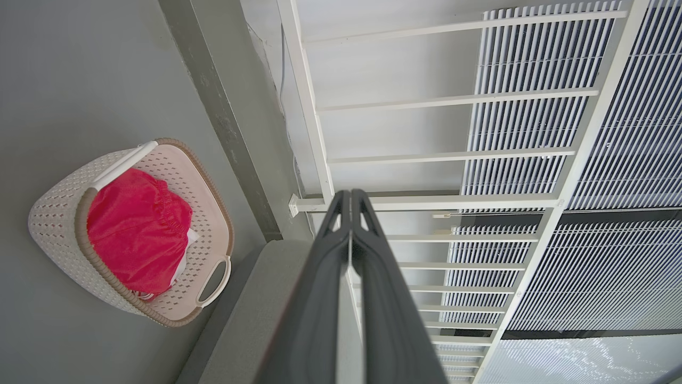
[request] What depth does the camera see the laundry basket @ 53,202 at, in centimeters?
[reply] 30.6
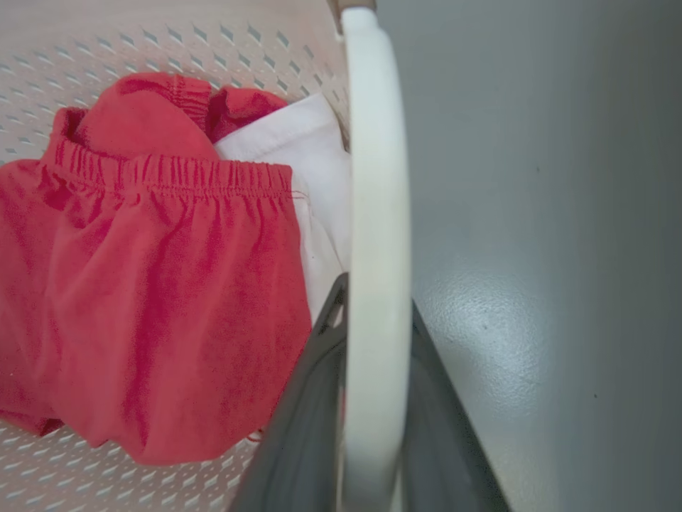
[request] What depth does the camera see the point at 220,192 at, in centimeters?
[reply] 17.4
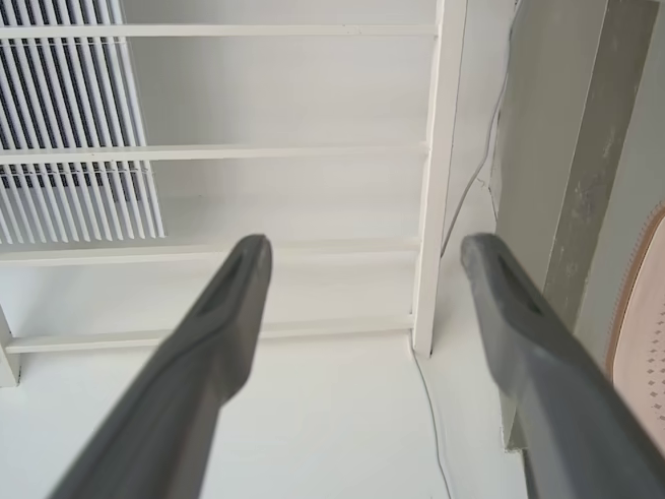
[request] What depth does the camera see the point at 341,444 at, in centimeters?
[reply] 102.9
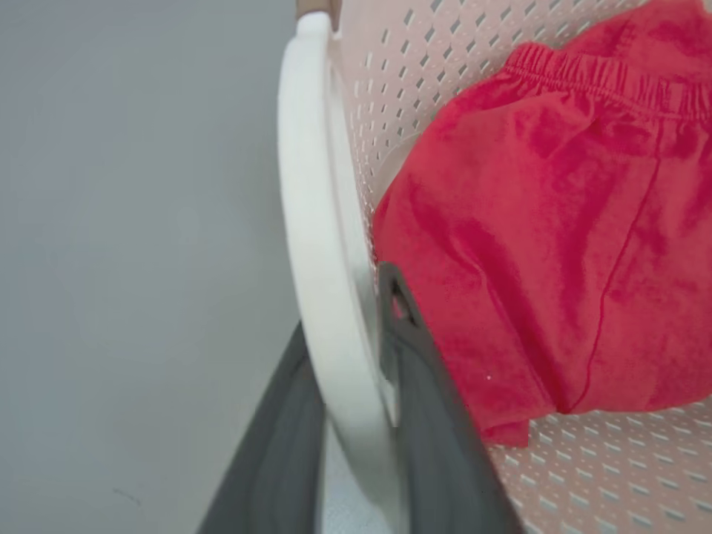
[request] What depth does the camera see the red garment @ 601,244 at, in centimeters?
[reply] 14.9
